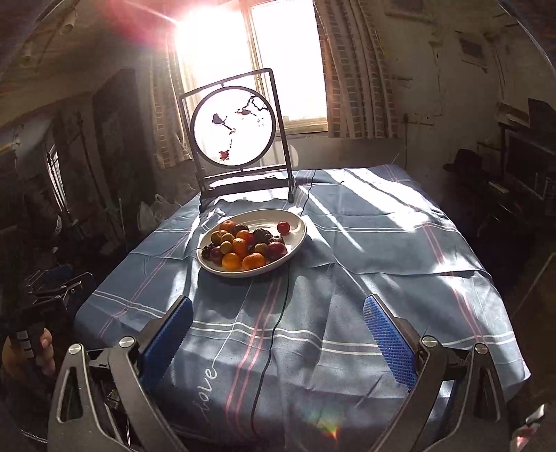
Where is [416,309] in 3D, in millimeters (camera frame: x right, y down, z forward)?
(209, 110, 264)

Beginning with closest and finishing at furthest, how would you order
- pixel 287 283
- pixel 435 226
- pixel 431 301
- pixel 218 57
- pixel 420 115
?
pixel 431 301, pixel 287 283, pixel 435 226, pixel 420 115, pixel 218 57

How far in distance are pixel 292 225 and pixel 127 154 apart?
174.5 centimetres

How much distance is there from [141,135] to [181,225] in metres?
1.46

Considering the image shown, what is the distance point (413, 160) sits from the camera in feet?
3.70

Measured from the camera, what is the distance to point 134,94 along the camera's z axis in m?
1.23

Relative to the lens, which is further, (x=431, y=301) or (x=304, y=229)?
(x=304, y=229)

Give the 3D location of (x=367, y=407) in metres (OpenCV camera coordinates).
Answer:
(0.096, 0.188, 0.165)

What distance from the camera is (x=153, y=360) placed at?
0.06m

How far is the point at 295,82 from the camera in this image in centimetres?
115.5

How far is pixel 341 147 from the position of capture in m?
1.23

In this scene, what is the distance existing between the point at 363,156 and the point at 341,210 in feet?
2.70

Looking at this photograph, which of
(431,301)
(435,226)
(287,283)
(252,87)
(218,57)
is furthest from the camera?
(218,57)

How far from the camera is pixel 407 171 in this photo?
1170mm

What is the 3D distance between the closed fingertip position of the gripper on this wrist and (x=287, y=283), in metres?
0.26

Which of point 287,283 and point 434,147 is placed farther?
point 434,147

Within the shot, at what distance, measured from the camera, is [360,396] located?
17.9cm

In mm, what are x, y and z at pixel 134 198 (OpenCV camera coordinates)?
(-1319, -354, 1599)

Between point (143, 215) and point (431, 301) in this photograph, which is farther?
point (143, 215)

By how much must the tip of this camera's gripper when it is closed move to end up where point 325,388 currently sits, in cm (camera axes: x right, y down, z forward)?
(5.2, 13.7, 6.7)

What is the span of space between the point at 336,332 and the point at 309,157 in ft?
4.06

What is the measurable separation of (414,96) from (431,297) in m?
1.34

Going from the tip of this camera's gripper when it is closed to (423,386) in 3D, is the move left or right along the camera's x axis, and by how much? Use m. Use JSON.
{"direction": "right", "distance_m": 0.043}

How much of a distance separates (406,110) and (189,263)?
56.15 inches

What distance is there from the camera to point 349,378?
206 millimetres

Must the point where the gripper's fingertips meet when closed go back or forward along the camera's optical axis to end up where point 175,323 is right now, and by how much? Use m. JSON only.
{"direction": "back", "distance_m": 0.045}

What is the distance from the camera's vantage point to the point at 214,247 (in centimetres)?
48.6
